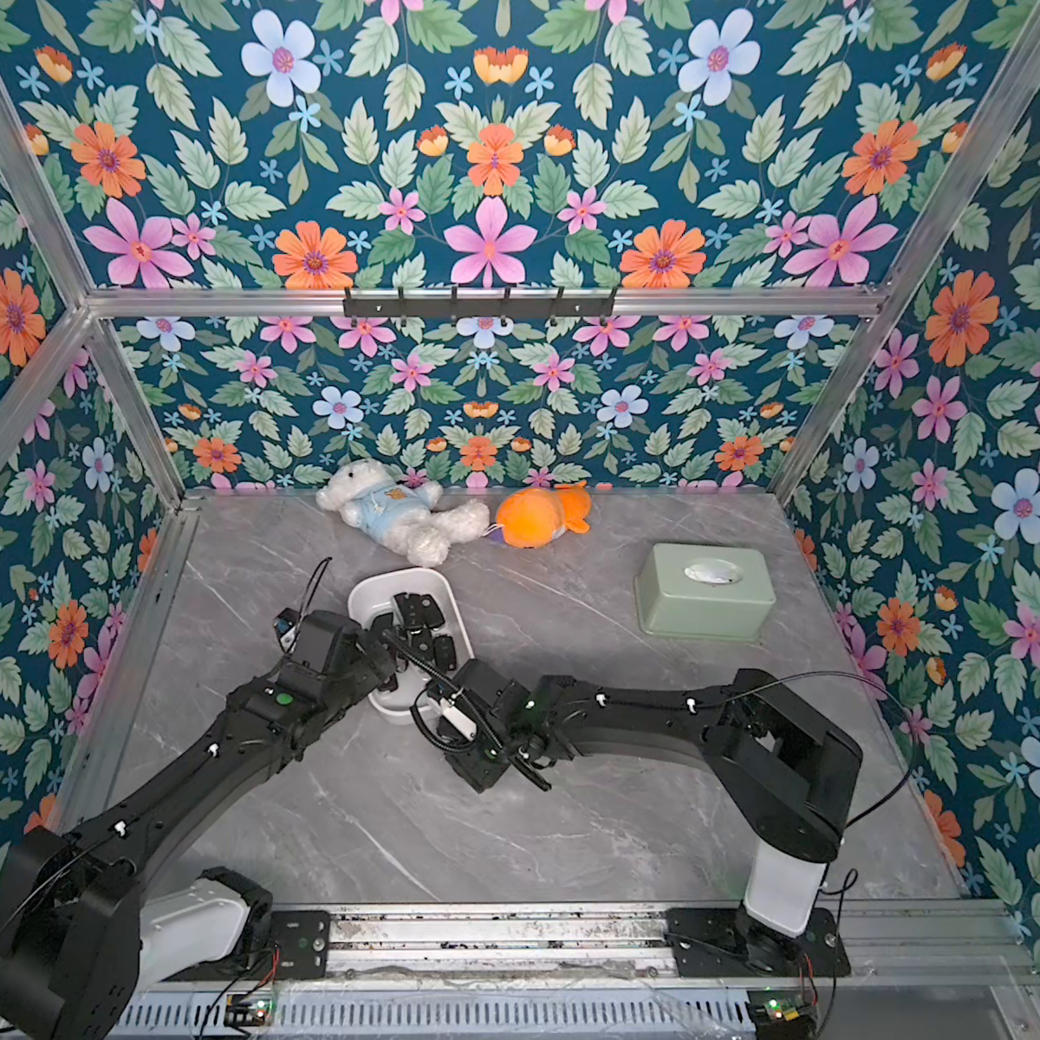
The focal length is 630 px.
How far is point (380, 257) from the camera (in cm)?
91.4
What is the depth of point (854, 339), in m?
1.004
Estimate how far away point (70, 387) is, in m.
0.956
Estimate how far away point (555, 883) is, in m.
0.799
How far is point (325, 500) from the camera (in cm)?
114.2
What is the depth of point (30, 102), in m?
0.764
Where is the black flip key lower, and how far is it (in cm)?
(417, 613), 101.4 cm
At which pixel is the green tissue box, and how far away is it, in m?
(724, 593), 0.971 m
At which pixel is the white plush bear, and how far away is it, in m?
(410, 522), 1.053 m
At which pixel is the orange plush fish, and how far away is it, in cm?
(528, 517), 109.1 cm
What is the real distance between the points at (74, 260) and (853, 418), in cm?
123.1
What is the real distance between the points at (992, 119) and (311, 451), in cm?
105.6
